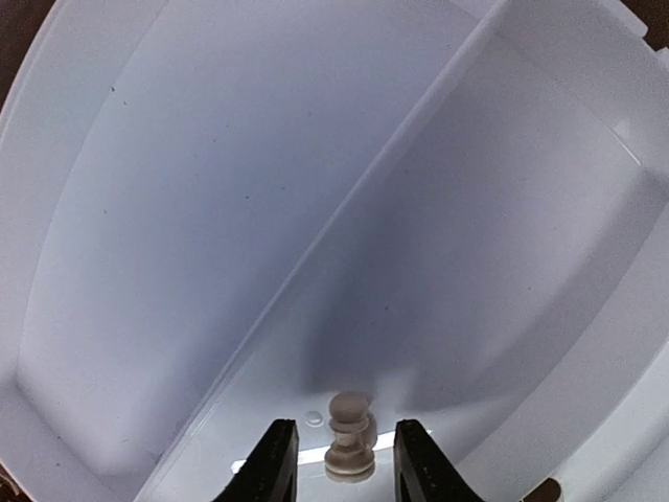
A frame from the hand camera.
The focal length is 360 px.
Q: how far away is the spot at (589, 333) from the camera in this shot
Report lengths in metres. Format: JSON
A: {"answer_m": 0.090}
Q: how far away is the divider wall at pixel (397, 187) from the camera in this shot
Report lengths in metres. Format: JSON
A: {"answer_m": 0.094}
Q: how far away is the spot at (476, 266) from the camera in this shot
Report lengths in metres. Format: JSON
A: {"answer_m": 0.093}
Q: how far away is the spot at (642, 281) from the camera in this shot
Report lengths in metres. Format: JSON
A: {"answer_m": 0.084}
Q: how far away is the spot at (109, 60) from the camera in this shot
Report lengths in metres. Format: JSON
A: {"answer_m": 0.100}
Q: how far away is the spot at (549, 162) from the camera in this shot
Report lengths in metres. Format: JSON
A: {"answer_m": 0.087}
